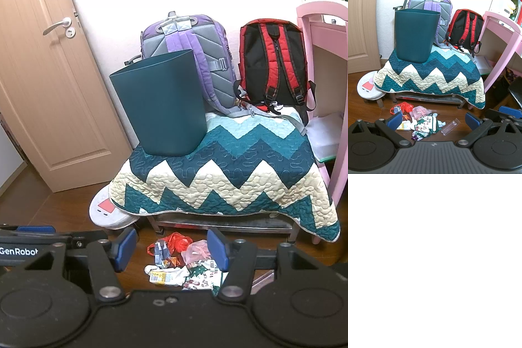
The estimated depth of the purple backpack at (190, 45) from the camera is 0.61 metres.
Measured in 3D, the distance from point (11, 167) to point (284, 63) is 2.76 metres.
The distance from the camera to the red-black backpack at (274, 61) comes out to 0.63 metres.
